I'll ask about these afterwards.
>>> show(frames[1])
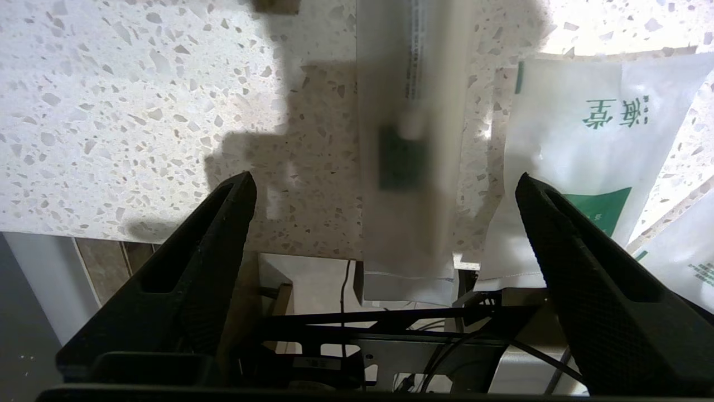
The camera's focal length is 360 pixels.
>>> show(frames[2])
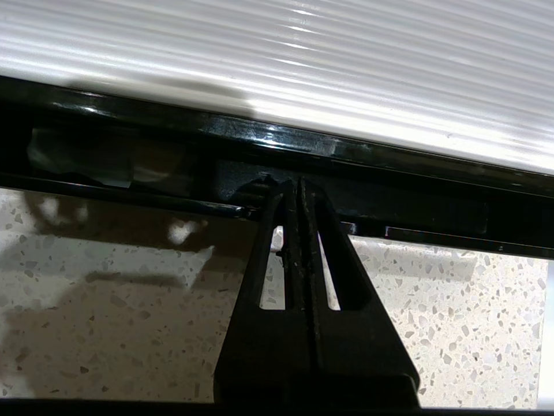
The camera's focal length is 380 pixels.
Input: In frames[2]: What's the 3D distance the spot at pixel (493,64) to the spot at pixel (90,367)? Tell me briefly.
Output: Best guess: 18.5 cm.
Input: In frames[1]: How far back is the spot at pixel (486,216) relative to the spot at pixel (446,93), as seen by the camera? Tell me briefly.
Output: 2.5 cm farther.
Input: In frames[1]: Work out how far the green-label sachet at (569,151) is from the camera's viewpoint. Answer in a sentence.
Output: It's about 12.3 cm away.
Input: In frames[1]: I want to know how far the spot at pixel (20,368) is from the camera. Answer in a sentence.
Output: It's 57.7 cm away.
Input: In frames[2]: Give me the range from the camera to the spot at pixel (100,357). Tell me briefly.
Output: Close to 15.1 cm.
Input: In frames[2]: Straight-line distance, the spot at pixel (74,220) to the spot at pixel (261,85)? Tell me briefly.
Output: Straight line: 10.1 cm.
